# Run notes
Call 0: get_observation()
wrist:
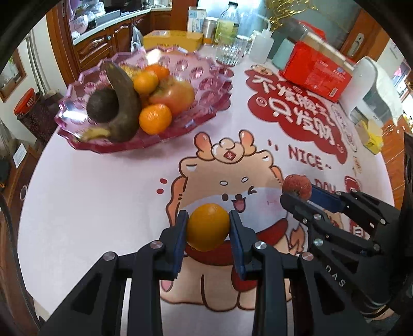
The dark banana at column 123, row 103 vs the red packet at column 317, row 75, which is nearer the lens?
dark banana
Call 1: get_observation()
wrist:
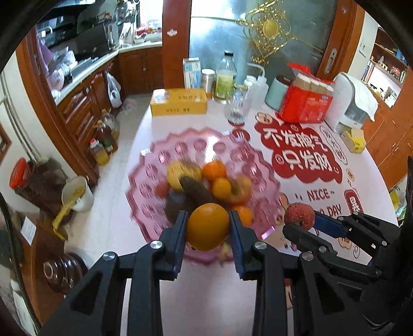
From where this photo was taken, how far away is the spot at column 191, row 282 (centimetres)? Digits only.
23.4
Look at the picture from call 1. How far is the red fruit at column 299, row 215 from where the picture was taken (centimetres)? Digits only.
12.8
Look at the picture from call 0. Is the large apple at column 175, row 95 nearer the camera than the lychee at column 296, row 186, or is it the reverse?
lychee
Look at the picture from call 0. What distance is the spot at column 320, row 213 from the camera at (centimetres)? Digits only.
10.5
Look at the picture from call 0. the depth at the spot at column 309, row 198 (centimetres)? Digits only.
13.8
